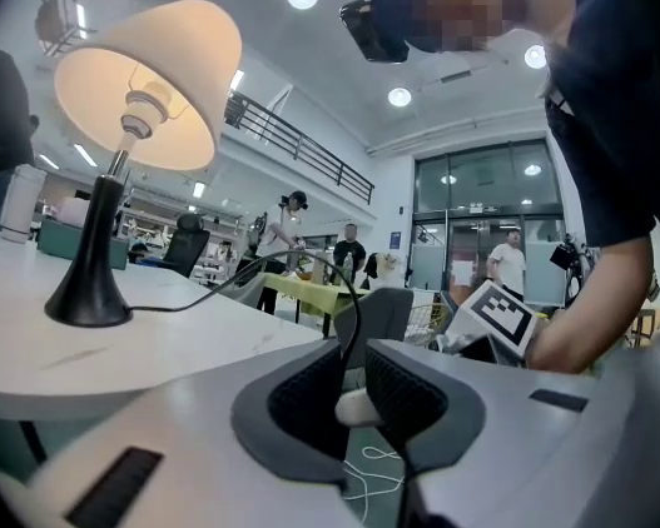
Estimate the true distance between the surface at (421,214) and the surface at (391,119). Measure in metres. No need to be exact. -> Around 2.8 m
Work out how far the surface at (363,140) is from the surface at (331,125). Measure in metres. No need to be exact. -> Around 1.1 m
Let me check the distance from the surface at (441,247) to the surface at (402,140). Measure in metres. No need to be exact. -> Around 3.0 m
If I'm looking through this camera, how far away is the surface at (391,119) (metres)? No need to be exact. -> Around 4.1 m
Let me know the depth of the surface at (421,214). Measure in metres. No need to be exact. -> Around 4.2 m
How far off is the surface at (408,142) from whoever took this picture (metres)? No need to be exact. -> Around 4.1 m
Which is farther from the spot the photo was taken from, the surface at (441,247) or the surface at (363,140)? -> The surface at (363,140)
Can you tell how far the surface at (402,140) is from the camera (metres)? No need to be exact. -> Around 4.1 m
